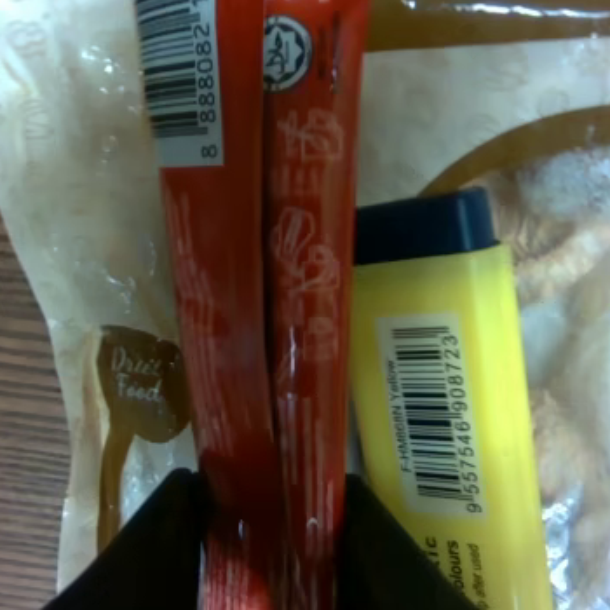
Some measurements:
Operator: Splitting the photo down the middle, which half would be safe to throw away if the barcode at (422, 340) is needed, right or left?
Robot: Left.
Operator: If someone said the red packet at (318, 11) is to the right of the barcode in this photo, would they be right?
Robot: No.
